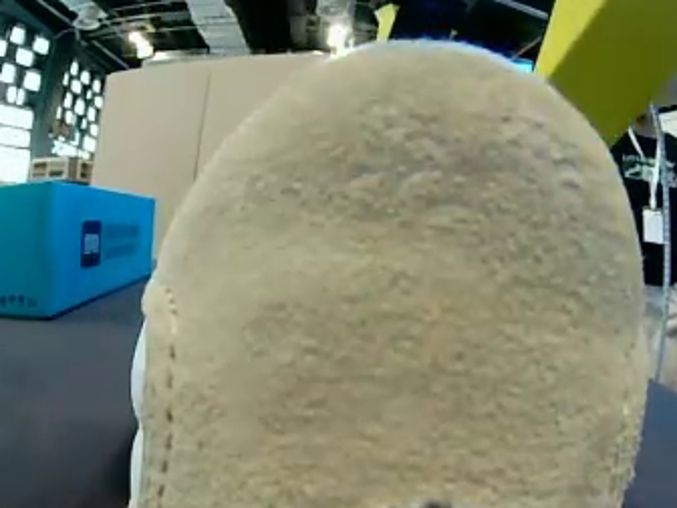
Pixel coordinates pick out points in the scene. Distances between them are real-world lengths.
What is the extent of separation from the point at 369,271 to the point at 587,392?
3.3 centimetres

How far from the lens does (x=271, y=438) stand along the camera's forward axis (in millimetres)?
46

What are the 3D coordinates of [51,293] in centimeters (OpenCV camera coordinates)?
(-29.4, 2.5, 36.6)

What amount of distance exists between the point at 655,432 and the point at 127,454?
1.098 ft

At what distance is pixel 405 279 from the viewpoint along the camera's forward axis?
4.9cm

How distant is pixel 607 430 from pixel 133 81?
2.96 metres

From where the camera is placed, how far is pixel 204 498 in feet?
0.14

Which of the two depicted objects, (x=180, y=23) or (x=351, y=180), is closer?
(x=351, y=180)

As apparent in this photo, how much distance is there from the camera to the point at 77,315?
393 mm

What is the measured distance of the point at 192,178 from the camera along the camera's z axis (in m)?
2.39

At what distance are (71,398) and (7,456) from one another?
0.07 meters

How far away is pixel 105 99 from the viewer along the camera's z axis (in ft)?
7.96

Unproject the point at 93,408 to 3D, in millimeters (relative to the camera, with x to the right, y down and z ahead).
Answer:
(-137, 78, 197)

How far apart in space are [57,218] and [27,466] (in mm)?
312

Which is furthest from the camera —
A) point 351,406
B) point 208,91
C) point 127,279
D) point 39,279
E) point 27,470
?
point 208,91

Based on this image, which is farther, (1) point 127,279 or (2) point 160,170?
(2) point 160,170

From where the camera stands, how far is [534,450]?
4.5 centimetres

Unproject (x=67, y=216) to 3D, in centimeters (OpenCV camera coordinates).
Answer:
(-28.9, -5.4, 39.3)

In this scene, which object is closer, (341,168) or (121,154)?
(341,168)

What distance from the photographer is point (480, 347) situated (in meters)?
0.05

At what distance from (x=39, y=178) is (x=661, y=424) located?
15.178 ft

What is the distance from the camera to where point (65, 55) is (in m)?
5.12

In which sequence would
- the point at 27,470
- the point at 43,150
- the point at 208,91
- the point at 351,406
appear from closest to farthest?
the point at 351,406
the point at 27,470
the point at 208,91
the point at 43,150
